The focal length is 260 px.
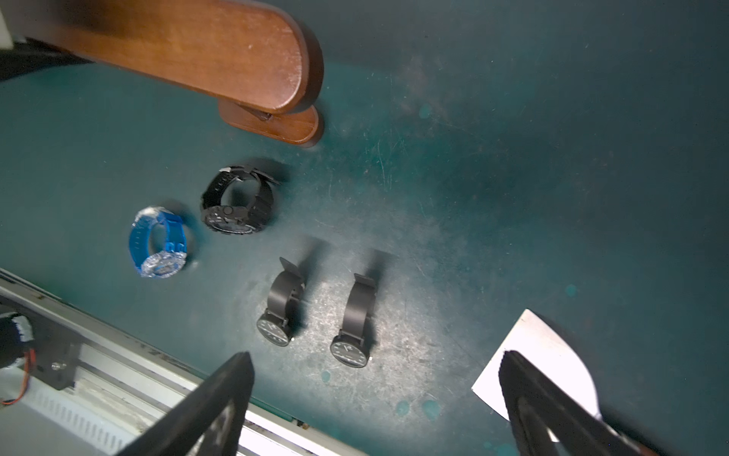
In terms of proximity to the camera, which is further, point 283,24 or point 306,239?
point 306,239

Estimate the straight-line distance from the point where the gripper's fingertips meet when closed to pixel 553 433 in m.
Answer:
0.055

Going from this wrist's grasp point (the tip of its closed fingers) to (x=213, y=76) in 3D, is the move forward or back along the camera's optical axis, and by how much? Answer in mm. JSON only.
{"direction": "forward", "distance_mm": 54}

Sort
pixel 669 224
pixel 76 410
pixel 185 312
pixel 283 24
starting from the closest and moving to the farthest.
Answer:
pixel 283 24 < pixel 669 224 < pixel 185 312 < pixel 76 410

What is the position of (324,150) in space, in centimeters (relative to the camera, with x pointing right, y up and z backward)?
(-5.5, 7.6, -29.1)

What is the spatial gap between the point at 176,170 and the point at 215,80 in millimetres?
243

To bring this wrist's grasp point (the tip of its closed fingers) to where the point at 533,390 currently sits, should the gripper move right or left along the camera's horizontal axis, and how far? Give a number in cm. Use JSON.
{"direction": "right", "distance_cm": 4.8}

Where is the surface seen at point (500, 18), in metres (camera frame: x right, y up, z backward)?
(0.129, 0.191, -0.257)

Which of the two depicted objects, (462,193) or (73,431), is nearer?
(462,193)

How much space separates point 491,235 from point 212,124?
350mm

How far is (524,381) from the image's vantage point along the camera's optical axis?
8.1 cm

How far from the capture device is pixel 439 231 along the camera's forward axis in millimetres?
264

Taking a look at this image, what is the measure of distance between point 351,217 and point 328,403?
194 millimetres

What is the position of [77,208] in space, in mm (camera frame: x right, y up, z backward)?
(-419, 17, -361)

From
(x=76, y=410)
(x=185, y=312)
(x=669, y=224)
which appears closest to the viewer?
(x=669, y=224)

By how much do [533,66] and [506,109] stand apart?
0.045 m

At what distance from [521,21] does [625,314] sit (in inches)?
10.90

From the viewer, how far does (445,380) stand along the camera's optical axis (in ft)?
0.849

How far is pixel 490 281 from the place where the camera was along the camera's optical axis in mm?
253

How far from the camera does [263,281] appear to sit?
0.990ft

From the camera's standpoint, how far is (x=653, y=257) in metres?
0.227

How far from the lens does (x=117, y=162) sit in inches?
13.76

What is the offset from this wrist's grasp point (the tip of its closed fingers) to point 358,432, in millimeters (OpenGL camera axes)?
(-16, -161, -180)

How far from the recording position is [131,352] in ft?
1.100

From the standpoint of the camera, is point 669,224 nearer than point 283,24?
No

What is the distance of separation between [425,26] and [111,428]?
0.600 meters

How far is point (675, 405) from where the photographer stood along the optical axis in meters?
0.222
